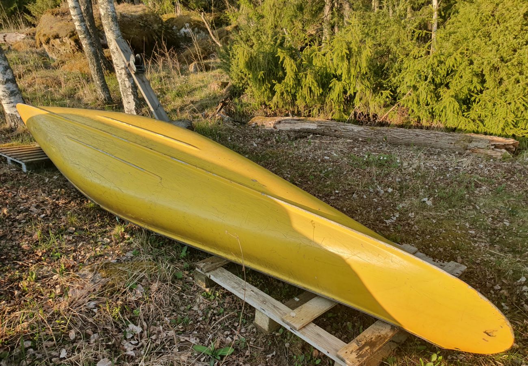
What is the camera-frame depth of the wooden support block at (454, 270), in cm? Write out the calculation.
Opposite edges: (445, 264), (463, 272)
True size parallel to the image plane ≈ 14.6 cm
Size in the image = sqrt((463 - 445)^2 + (272 - 264)^2) = 20 px
Focal length ≈ 320 px
Depth = focal length * true size / size in the image = 320 * 14.6 / 20 = 233.6 cm
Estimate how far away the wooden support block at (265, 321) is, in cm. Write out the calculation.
Opposite edges: (255, 311), (279, 327)
True size parallel to the image plane ≈ 18.9 cm
Size in the image = sqrt((279 - 255)^2 + (327 - 311)^2) = 29 px
Depth = focal length * true size / size in the image = 320 * 18.9 / 29 = 208.6 cm
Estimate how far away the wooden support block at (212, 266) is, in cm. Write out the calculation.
Opposite edges: (217, 256), (199, 285)
True size parallel to the image plane ≈ 25.5 cm
Size in the image = sqrt((217 - 199)^2 + (285 - 256)^2) = 34 px
Depth = focal length * true size / size in the image = 320 * 25.5 / 34 = 240.0 cm
